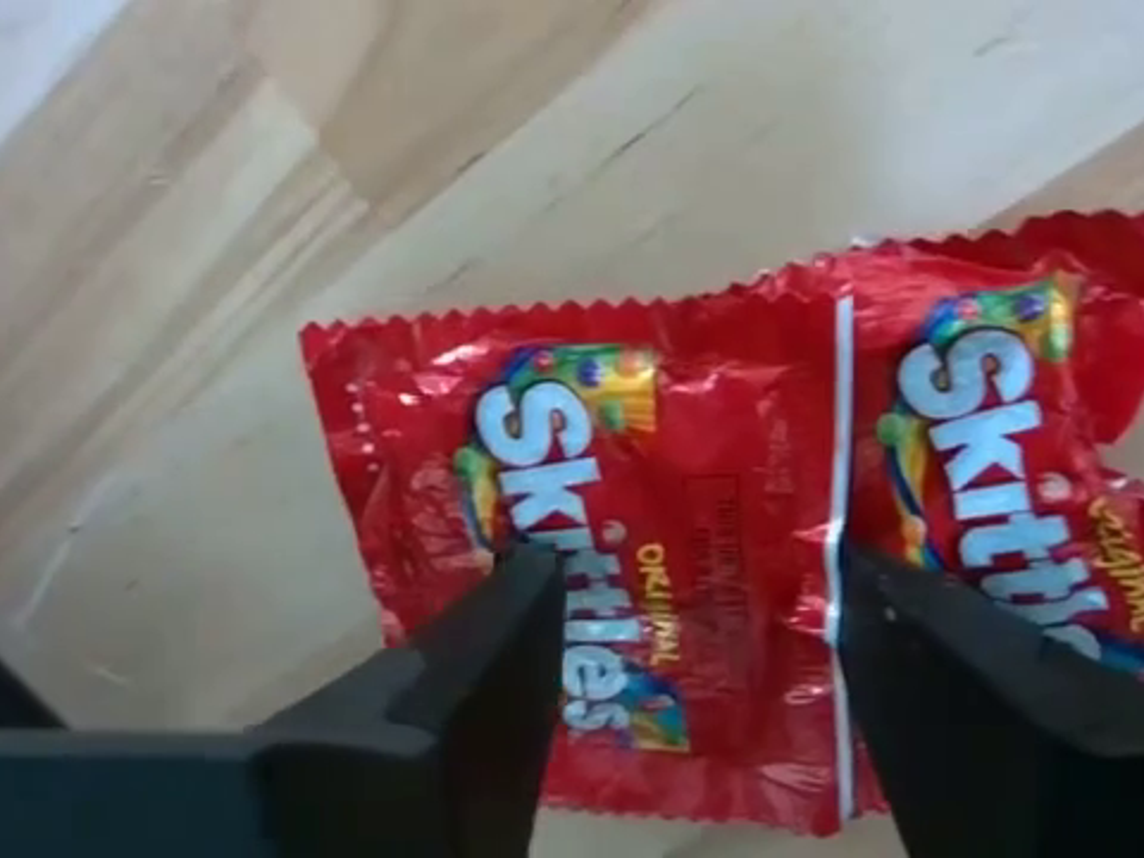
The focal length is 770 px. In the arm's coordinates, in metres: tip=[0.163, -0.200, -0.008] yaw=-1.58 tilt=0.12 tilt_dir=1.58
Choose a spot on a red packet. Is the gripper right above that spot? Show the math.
Red packet: at (611, 430)
Going straight down, the gripper lands at: (702, 570)
Gap right in the image: about -0.011 m
Gap up in the image: about 0.025 m
Image right, in the arm's axes = (cos(yaw), sin(yaw)) = (cos(-1.58), sin(-1.58)) = (-0.009, -1.000)
Image up, in the arm's axes = (-sin(yaw), cos(yaw)) = (1.000, -0.009)
Move = gap right * image right + gap up * image up = -0.011 * (-0.009, -1.000) + 0.025 * (1.000, -0.009) = (0.025, 0.011) m
Goal = tip + move = (0.163, -0.200) + (0.025, 0.011) = (0.188, -0.189) m
Length of the move = sqrt(0.025^2 + 0.011^2) = 0.027 m
Lined up (within 0.02 m)? 0.027 >= 0.02, so no
